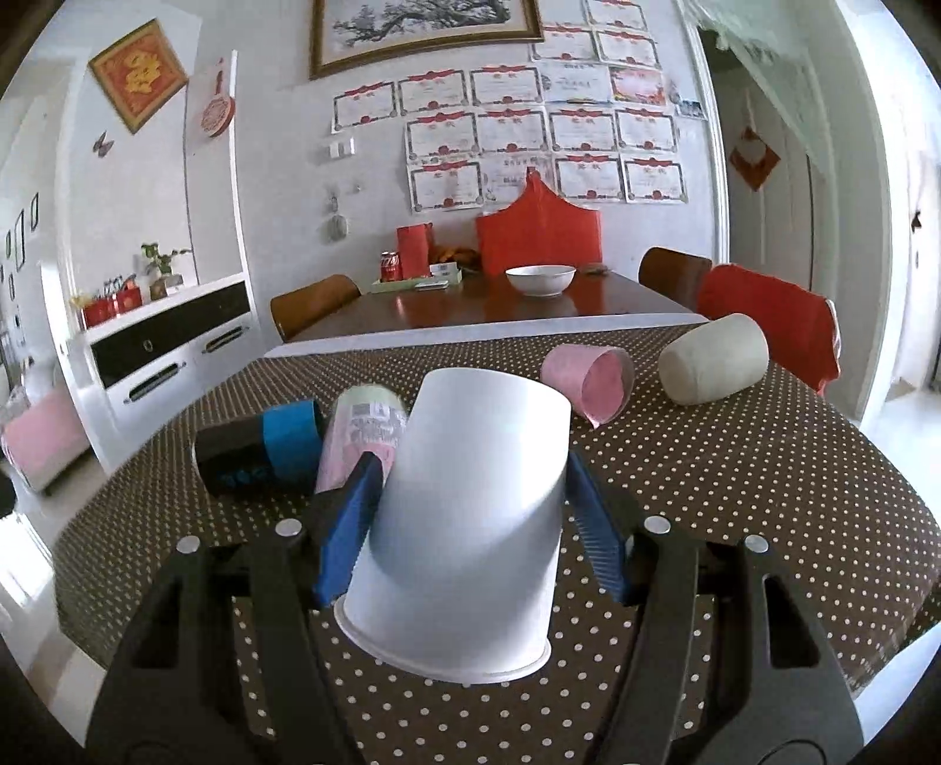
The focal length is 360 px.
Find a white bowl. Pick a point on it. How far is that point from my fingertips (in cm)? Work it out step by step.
Where the fingertips would meet: pixel (475, 463), depth ~ 12.9 cm
White bowl: pixel (540, 278), depth ~ 79.0 cm
Forward = object depth - fingertip depth = 79.0 - 12.9 = 66.1 cm
Right of the fingertips ~ 15.1 cm
Down from the fingertips ~ -22.6 cm
Straight-line distance = sqrt(forward**2 + right**2 + down**2) = sqrt(66.1**2 + 15.1**2 + (-22.6)**2) = 71.5 cm
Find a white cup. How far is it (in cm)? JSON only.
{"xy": [471, 518], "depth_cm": 8.6}
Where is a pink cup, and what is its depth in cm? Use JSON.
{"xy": [589, 383], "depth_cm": 29.8}
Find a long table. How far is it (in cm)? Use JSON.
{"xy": [765, 471], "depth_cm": 20.2}
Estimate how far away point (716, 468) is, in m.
0.22
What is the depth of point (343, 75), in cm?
109.0
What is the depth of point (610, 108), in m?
1.09
